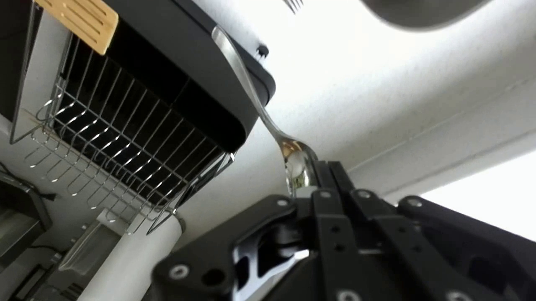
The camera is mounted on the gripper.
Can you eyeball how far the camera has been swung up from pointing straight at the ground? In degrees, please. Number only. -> 41
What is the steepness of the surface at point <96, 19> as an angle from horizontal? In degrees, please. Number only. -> 2
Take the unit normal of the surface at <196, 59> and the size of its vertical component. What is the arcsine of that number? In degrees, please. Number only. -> 2
